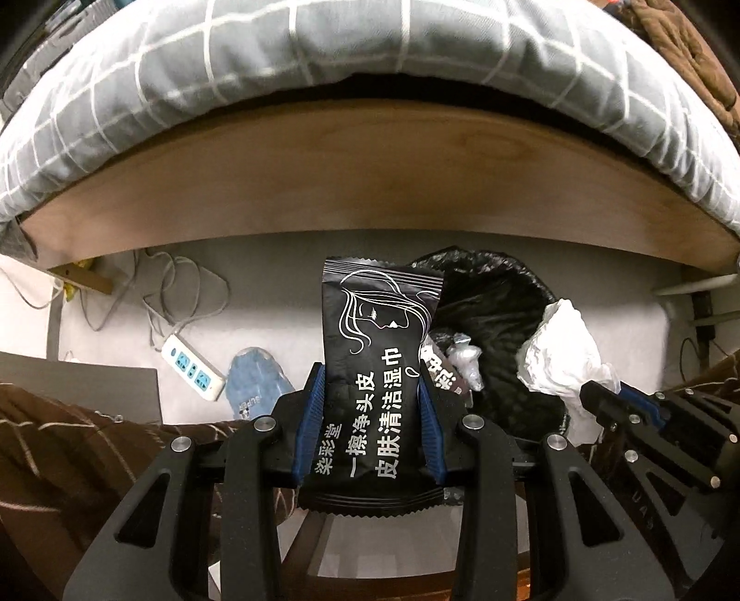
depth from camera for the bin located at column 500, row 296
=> 13.7 inches
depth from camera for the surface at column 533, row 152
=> 6.7 inches
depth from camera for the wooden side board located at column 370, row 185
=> 9.0 inches
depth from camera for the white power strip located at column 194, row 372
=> 19.5 inches
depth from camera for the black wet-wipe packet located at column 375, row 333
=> 4.8 inches
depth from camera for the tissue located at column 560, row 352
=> 5.6 inches
